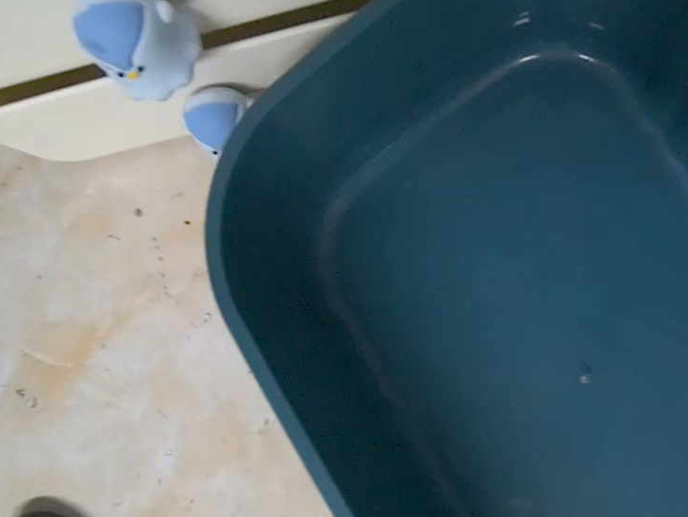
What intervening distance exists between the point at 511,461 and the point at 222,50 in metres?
0.166

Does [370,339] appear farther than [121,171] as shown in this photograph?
No

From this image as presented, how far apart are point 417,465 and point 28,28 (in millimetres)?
181

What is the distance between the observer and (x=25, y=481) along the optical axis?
0.285m

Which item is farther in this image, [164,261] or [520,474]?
[164,261]

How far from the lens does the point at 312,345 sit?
22.6 cm

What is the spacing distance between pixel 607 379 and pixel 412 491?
8.1 centimetres

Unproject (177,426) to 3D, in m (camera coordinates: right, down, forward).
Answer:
(-0.067, 0.066, 0.268)

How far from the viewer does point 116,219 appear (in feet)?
0.938

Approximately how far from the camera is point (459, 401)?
0.234 meters

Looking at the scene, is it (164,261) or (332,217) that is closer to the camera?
(332,217)

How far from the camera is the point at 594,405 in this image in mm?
221

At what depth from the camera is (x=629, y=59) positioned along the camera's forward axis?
8.87 inches

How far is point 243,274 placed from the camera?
0.673 feet

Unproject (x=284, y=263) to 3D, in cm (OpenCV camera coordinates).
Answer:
(-1.9, 0.3, 23.4)

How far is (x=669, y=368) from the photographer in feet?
0.705

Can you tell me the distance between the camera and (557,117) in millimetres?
237

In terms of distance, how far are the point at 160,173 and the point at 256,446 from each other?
11.4cm

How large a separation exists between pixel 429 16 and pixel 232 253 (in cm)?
9.2

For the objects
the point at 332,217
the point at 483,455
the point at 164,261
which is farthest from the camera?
the point at 164,261

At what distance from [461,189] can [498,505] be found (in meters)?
0.112

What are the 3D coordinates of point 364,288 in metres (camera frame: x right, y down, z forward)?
(0.010, 0.012, 0.250)

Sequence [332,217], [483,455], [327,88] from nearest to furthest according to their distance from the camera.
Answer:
[327,88]
[483,455]
[332,217]
